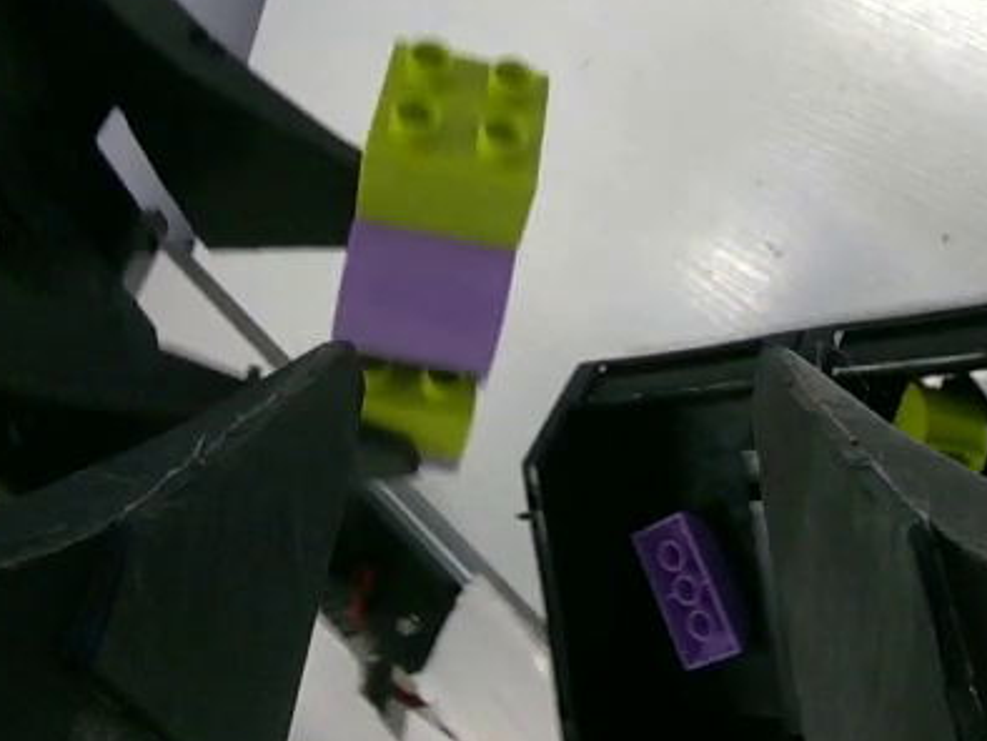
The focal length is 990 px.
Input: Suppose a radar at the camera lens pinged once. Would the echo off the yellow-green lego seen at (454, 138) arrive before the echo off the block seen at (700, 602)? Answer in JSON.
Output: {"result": "yes"}
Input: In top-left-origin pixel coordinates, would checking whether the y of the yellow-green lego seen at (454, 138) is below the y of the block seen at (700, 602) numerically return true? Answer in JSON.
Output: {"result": "yes"}
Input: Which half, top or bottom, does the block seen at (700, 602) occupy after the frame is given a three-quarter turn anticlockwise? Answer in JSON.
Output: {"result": "bottom"}
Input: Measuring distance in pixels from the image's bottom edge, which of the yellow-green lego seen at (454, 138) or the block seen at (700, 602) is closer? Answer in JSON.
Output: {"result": "the block"}
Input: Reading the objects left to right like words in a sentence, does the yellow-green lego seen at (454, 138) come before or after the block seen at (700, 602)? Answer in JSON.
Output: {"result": "before"}
